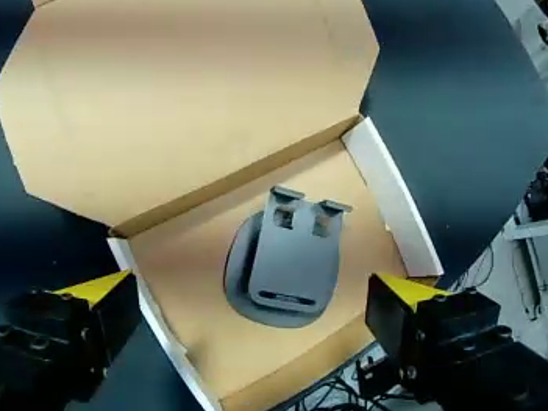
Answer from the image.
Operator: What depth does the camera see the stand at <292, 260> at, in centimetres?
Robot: About 22 centimetres
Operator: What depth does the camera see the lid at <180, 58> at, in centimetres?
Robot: About 17 centimetres
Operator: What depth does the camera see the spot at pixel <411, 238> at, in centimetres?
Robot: About 24 centimetres
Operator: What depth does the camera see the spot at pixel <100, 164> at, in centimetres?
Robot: About 16 centimetres
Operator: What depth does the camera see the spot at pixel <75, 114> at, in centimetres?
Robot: About 15 centimetres
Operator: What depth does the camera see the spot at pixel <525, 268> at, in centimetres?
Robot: About 142 centimetres
